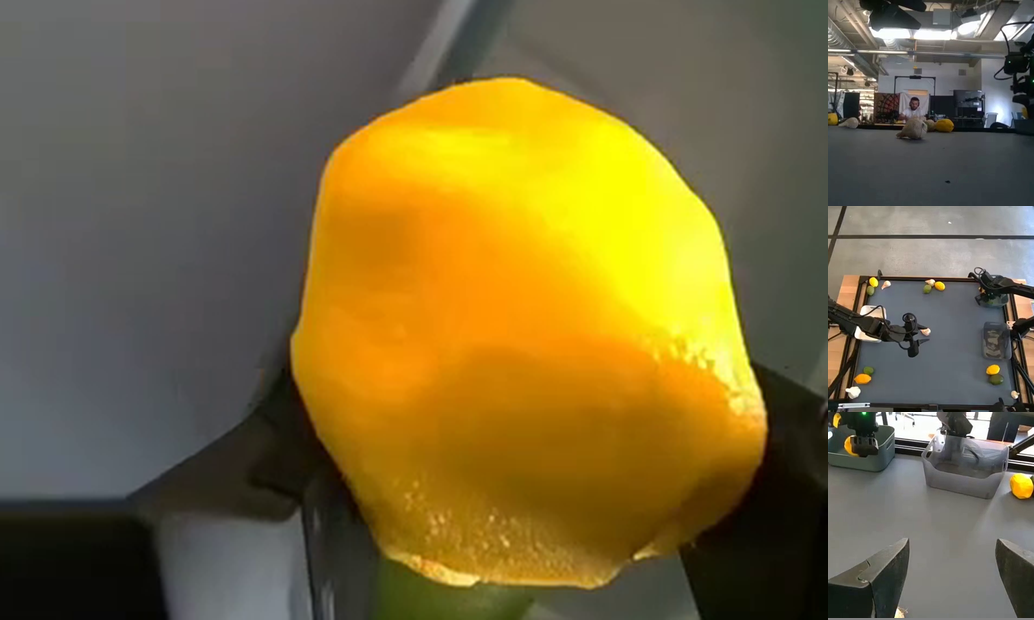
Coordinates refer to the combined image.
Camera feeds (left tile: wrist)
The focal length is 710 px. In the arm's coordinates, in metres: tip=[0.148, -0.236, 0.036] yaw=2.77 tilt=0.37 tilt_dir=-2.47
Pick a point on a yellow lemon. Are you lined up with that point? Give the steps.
Yellow lemon: pixel (527, 337)
Where the gripper would land: (506, 358)
Error right in the image ≈ -0.010 m, after correcting for the viewing angle (in raw pixels, the point is right of the landing spot)
Error up in the image ≈ 0.011 m
Image right, in the arm's axes = (cos(yaw), sin(yaw)) = (cos(2.77), sin(2.77)) = (-0.932, 0.363)
Image up, in the arm's axes = (-sin(yaw), cos(yaw)) = (-0.363, -0.932)
Move = error right * image right + error up * image up = -0.010 * (-0.932, 0.363) + 0.011 * (-0.363, -0.932) = (0.005, -0.014) m
Goal = tip + move = (0.148, -0.236) + (0.005, -0.014) = (0.153, -0.250) m
Distance to move = sqrt(0.005^2 + (-0.014)^2) = 0.015 m
Lined up (within 0.02 m)? 0.015 < 0.02, so yes
